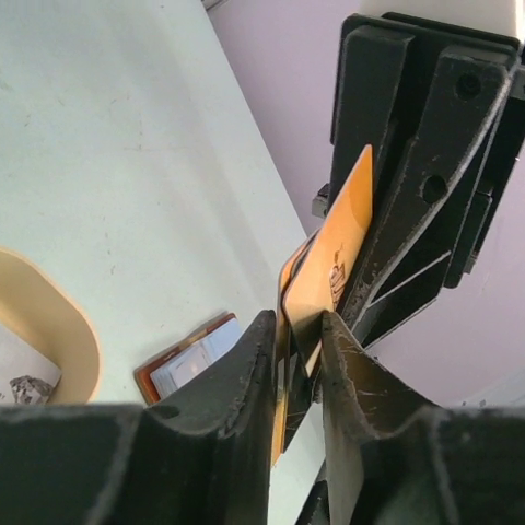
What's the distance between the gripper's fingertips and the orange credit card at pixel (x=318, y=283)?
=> 18mm
